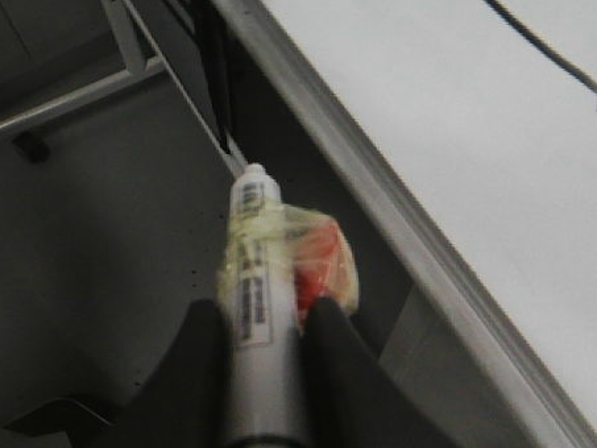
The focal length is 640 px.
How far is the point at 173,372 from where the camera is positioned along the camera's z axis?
8.8 cm

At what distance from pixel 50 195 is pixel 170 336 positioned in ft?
1.28

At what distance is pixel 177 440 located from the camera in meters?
0.07

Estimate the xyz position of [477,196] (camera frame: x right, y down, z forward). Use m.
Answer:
(0.061, -0.009, 0.223)

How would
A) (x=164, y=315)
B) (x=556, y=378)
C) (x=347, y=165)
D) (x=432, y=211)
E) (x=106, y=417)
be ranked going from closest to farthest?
(x=556, y=378), (x=432, y=211), (x=347, y=165), (x=106, y=417), (x=164, y=315)

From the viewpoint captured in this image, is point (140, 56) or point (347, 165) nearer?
point (347, 165)

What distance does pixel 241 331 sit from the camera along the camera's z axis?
106 mm

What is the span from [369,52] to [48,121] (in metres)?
1.23

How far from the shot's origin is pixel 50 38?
1.16 meters

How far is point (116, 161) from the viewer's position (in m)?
1.29

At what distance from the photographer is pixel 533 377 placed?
21.6 cm

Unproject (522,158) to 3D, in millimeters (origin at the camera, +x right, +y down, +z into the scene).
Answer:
(73, -21, 213)

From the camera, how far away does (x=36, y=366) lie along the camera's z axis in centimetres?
111.9

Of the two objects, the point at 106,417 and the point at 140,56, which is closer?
the point at 106,417

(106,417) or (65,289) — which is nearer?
(106,417)

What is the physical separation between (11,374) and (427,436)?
1.18m

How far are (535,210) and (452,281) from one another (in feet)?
0.13

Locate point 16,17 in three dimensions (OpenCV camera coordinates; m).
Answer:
(-0.492, -0.359, 1.090)

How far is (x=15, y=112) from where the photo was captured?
4.185 feet

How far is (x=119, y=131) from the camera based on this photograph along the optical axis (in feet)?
4.30

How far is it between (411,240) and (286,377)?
5.90 inches

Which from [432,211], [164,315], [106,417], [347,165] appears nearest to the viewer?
[432,211]

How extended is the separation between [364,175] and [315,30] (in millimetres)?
66
